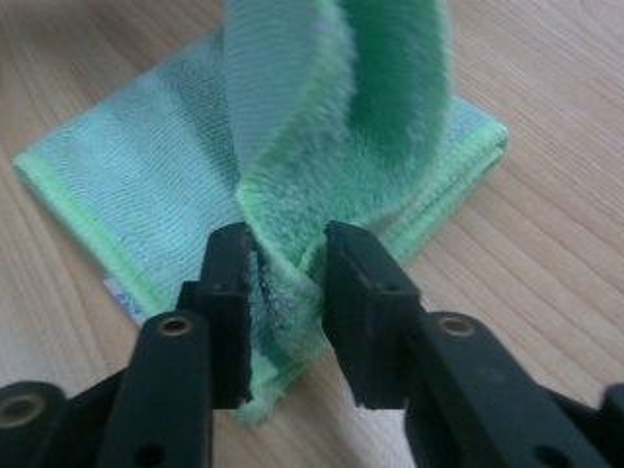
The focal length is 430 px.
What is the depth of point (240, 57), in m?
0.125
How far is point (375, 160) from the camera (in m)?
0.111
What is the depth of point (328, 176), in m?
0.112
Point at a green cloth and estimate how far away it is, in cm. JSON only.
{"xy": [295, 127], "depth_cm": 10.4}
